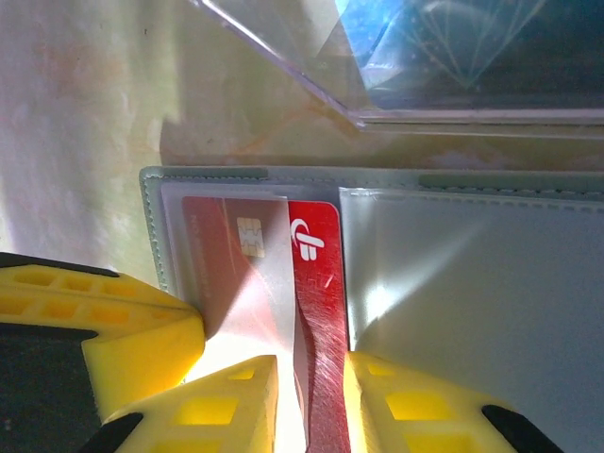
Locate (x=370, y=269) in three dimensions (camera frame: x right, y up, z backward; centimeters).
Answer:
(1.5, -1.0, -8.7)

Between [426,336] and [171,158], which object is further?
[171,158]

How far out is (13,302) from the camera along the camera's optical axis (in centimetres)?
9.6

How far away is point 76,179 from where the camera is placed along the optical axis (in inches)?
7.05

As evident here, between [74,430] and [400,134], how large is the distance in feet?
0.348

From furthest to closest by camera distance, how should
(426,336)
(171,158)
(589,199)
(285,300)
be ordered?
(171,158) > (285,300) > (426,336) > (589,199)

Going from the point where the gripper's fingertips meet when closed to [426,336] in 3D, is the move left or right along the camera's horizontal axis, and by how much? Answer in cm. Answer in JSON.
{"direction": "right", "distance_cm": 2.6}

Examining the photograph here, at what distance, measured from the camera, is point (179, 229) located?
127mm

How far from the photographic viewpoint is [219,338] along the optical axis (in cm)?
12.8

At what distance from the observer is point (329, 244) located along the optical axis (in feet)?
0.298

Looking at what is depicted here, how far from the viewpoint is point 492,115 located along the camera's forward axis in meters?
0.065

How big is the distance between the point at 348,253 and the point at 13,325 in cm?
8.1

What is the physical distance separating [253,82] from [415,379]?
82mm

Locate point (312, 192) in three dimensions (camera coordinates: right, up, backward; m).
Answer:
(0.002, 0.008, -0.091)

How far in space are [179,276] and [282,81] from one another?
7.9 centimetres

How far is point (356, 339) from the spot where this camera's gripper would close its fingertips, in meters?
0.014

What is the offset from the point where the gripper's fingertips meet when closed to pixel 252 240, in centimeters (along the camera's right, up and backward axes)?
(-1.7, 3.3, -1.3)

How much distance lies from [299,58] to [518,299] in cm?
7.1

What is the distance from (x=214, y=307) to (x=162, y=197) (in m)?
0.043

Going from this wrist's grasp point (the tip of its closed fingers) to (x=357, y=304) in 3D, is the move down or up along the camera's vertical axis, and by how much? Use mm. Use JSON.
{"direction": "up", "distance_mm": 17}

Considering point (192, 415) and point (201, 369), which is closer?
point (192, 415)

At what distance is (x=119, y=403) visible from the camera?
0.095m

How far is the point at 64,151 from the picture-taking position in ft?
0.587

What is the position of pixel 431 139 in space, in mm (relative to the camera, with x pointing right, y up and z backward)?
(26, 18, -75)

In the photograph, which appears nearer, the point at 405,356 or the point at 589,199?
the point at 589,199

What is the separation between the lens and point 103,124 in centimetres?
15.0

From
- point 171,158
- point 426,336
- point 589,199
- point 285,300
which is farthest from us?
point 171,158
